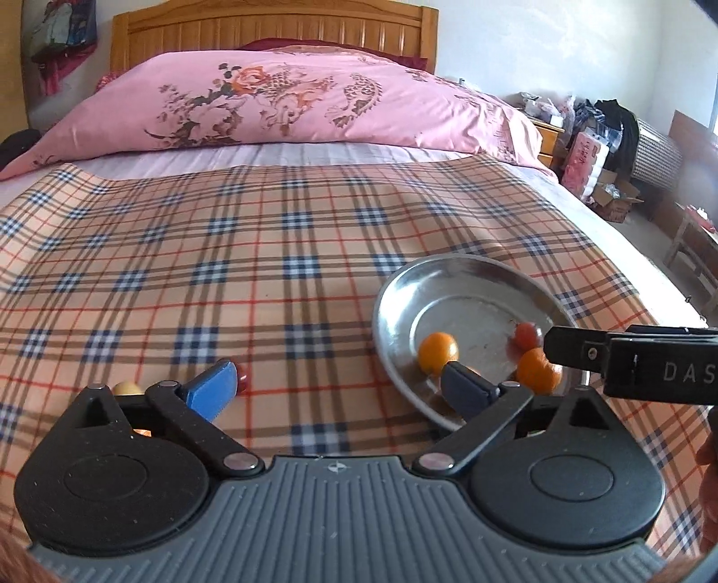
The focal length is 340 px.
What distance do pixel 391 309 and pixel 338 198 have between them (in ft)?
0.753

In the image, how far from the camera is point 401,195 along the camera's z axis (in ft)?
1.550

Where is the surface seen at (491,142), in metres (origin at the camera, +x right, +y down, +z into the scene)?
(0.446, -0.422, 0.862)

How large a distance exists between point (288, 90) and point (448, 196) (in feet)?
1.608

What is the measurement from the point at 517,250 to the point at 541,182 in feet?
1.935

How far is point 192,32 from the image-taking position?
4.417 ft

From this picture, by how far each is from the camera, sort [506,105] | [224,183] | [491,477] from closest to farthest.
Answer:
[491,477] → [224,183] → [506,105]

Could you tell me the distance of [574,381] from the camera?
234 mm

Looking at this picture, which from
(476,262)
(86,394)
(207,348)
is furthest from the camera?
(476,262)

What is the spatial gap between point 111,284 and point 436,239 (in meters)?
0.395

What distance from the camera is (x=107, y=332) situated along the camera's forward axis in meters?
0.265

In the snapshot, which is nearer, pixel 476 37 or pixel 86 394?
pixel 86 394

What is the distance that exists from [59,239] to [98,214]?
89 mm

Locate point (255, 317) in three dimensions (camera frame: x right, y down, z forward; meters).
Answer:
(-0.078, 0.030, 0.298)

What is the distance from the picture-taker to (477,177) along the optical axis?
1.870 feet

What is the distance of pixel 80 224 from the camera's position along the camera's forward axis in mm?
424

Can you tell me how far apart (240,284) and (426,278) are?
18.7 cm

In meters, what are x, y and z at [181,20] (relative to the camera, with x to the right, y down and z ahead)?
(-0.906, -1.497, 1.282)

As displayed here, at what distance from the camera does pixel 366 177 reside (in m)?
0.520

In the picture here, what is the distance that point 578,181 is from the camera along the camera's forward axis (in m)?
1.849

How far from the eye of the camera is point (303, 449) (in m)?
0.206

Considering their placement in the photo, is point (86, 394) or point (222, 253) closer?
point (86, 394)

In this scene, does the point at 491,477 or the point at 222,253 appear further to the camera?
the point at 222,253
